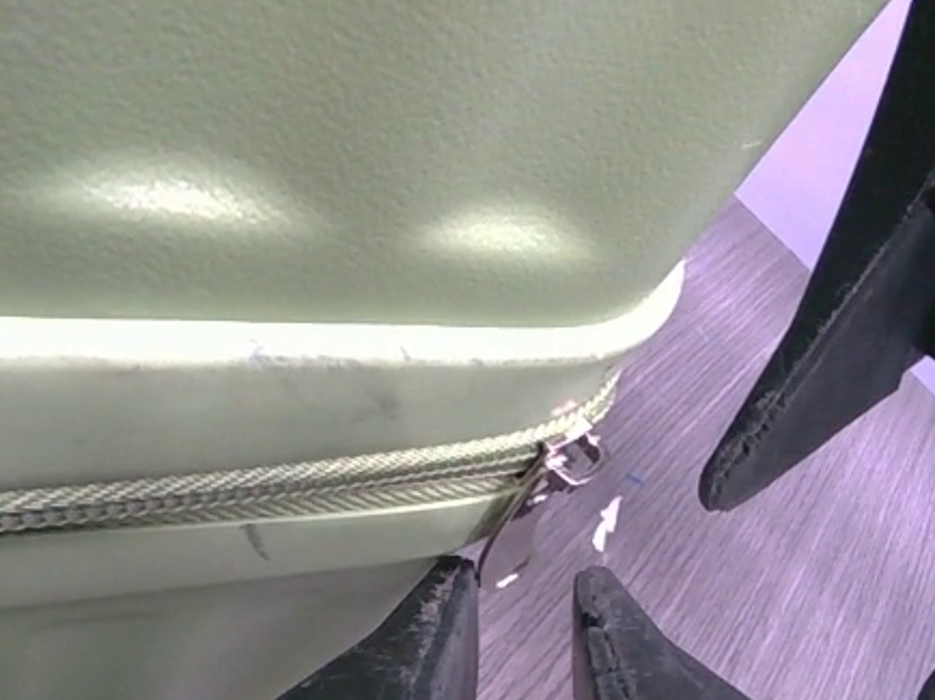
What's the sideways correction so the jaws line up with the luggage at x=151, y=274? Tell me briefly.
My estimate is 1.0 in left.

Robot, how far are your fingertips from the zip at x=526, y=466? Tell me briefly.
roughly 1.4 in

